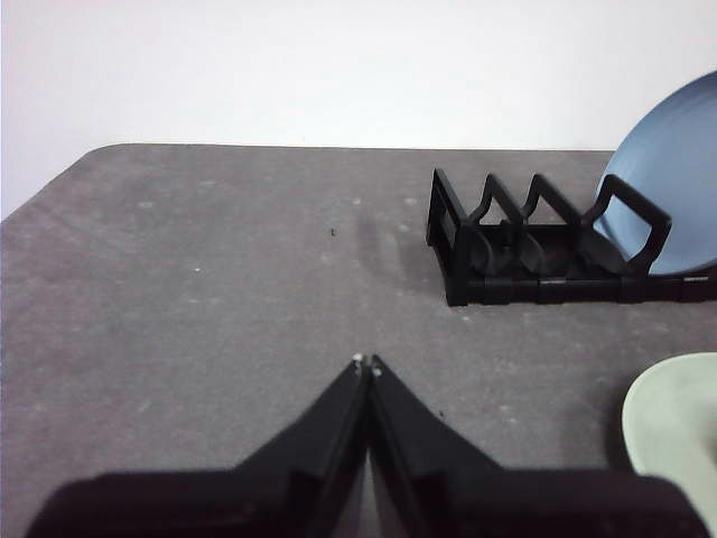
Between point (229,101) and point (521,299), which is further from where the shot was taken?
=> Point (229,101)
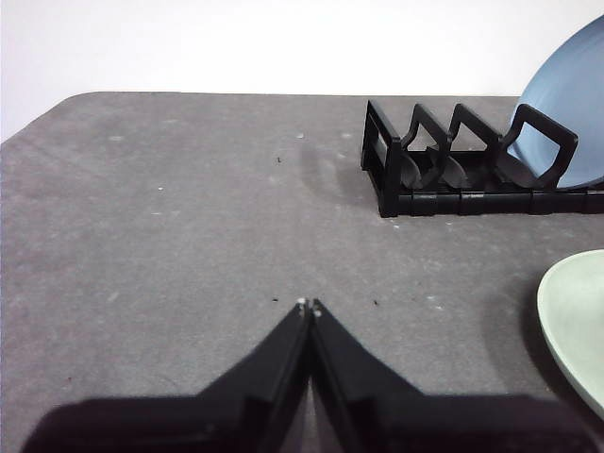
Between point (558,230) and point (459,287), which is further from where the shot was taken?
=> Point (558,230)
